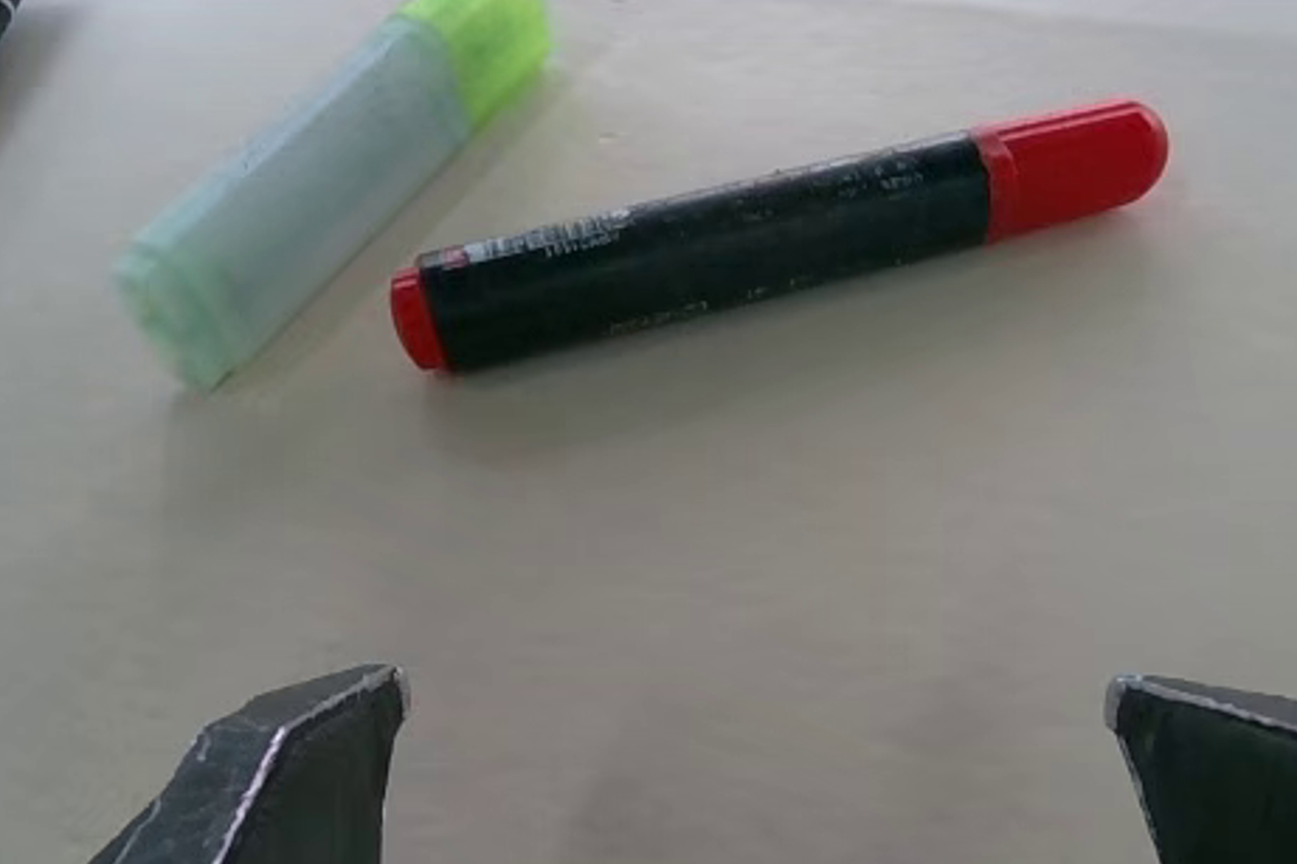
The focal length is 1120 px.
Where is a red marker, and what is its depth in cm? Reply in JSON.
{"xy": [493, 302], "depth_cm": 16.5}
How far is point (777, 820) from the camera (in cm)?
12.2
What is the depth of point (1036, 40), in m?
0.204
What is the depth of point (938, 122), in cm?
19.4
